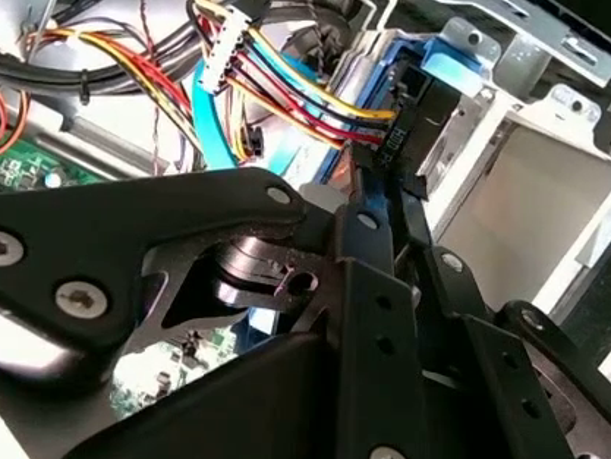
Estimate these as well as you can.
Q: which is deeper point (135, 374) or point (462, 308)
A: point (135, 374)
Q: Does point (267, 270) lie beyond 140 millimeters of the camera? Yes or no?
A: no
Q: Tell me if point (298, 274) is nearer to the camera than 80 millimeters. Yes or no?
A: no
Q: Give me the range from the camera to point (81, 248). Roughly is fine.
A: about 78 millimeters
